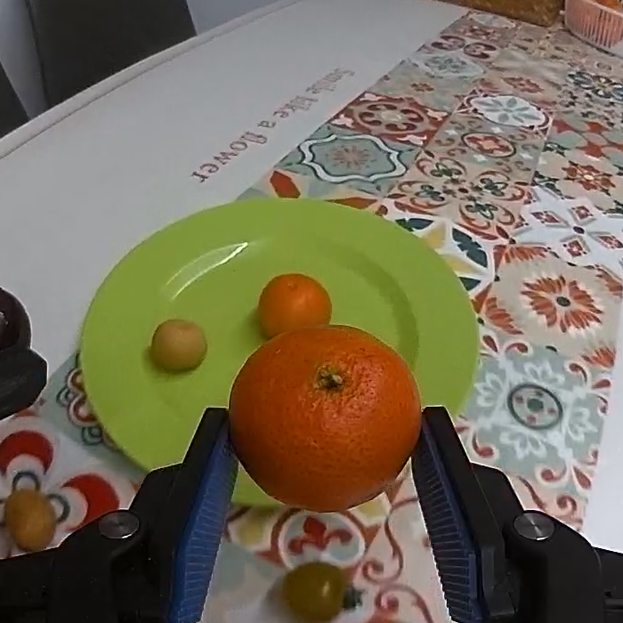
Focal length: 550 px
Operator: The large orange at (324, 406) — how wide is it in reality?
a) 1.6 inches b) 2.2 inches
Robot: a
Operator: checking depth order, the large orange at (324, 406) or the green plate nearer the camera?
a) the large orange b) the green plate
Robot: a
